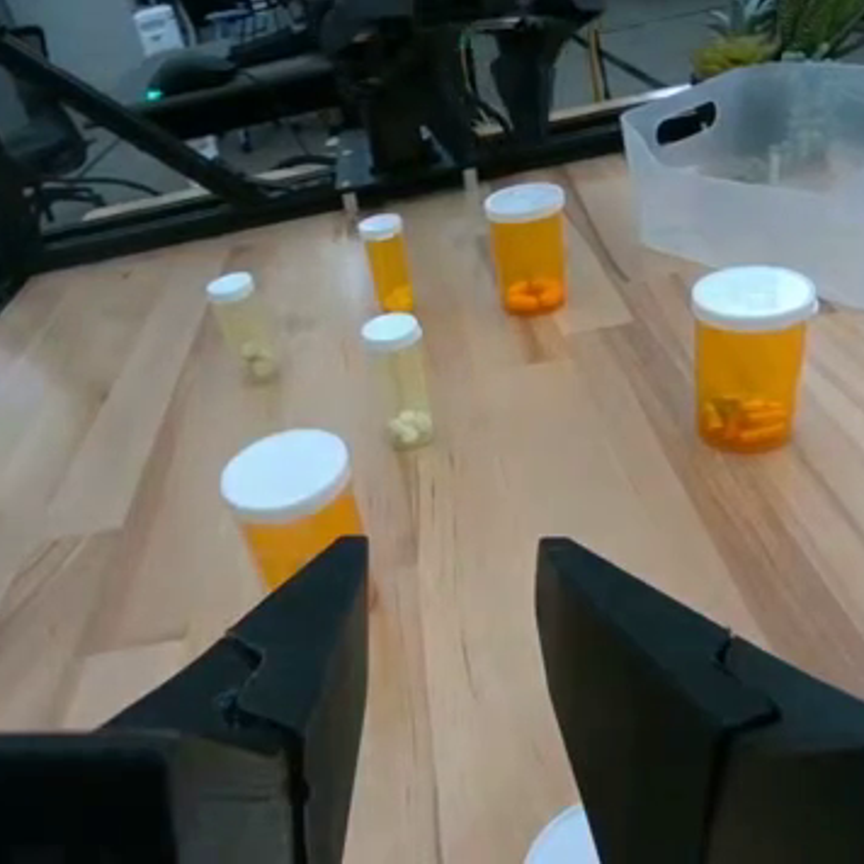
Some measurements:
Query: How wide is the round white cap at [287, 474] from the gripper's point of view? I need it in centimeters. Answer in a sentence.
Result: A gripper closing on the round white cap at [287, 474] needs an opening of about 4.5cm.
